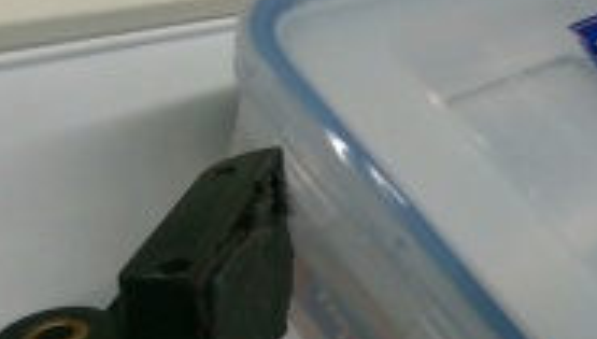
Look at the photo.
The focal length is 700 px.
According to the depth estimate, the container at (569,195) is 0.135 metres from the camera.
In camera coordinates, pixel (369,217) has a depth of 0.126 metres.
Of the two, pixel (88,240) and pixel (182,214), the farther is pixel (88,240).
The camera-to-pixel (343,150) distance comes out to 0.127 metres.
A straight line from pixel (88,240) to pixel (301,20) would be 0.076 metres long.
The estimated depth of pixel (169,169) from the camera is 0.198 metres.
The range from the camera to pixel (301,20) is 0.149 metres.
